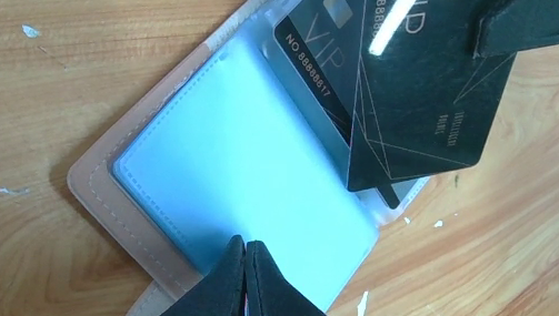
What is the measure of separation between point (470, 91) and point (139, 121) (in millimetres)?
107

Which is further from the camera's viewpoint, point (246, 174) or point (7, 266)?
point (246, 174)

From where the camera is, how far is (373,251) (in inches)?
8.06

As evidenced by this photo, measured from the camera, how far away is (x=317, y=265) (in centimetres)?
17.2

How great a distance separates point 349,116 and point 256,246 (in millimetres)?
61

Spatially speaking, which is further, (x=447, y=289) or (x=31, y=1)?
(x=447, y=289)

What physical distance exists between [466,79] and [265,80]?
6.5 cm

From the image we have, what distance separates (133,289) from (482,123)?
12.9cm

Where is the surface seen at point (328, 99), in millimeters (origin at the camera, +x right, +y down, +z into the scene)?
(16, -20, 164)

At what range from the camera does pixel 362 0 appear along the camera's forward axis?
16.9 cm

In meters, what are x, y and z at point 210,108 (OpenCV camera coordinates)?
(-0.021, -0.015, 0.144)

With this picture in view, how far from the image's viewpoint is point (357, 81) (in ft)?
0.511

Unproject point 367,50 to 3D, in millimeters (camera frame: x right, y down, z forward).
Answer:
(26, -32, 149)

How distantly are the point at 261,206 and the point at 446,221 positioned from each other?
4.86 inches

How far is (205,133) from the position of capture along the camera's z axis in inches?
5.61

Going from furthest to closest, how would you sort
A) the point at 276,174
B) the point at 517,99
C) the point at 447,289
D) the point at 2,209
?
the point at 517,99 > the point at 447,289 > the point at 276,174 > the point at 2,209

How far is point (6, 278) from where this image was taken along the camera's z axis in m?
0.112

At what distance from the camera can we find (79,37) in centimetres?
12.5

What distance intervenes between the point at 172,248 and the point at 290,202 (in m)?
0.044

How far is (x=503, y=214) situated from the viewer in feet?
0.921

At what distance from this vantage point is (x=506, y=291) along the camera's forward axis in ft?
0.934

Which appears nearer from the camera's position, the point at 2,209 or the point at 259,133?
the point at 2,209

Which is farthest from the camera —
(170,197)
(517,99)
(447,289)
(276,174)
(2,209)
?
(517,99)
